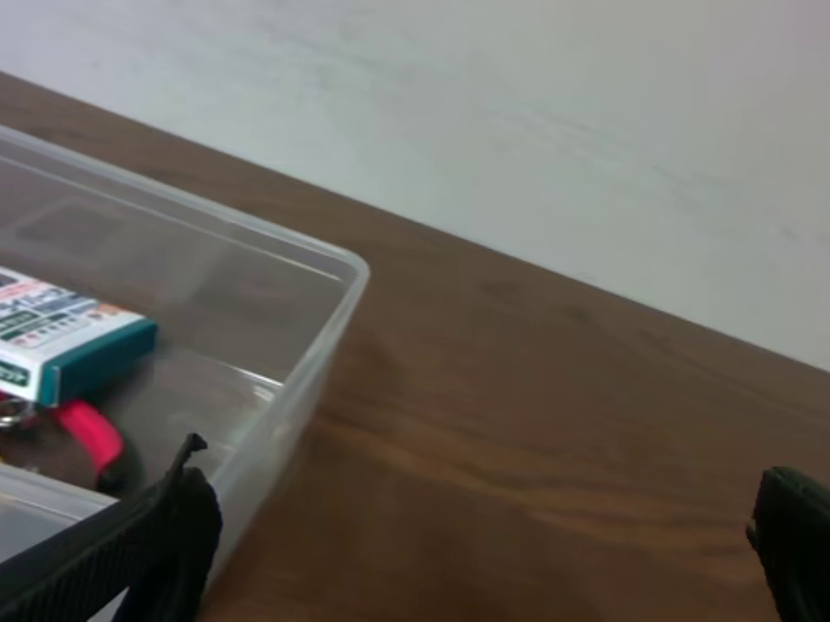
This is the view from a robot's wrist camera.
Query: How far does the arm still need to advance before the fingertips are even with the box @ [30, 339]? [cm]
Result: About 15.6 centimetres.
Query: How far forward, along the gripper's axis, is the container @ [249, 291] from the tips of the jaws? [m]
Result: Something like 0.219 metres.
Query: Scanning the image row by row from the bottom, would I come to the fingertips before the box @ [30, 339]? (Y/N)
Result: Y.
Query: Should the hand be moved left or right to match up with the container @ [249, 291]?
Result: Left, as far as I can tell.
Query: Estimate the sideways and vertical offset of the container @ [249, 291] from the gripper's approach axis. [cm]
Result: The gripper should go 13.2 centimetres to the left and 5.1 centimetres down.
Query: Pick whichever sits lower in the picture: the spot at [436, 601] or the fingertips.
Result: In the picture, the spot at [436, 601] appears lower than the fingertips.
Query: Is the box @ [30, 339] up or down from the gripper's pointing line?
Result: In the tool frame, pointing straight at the box @ [30, 339] requires the gripper to move down.
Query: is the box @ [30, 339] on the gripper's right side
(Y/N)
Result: N.
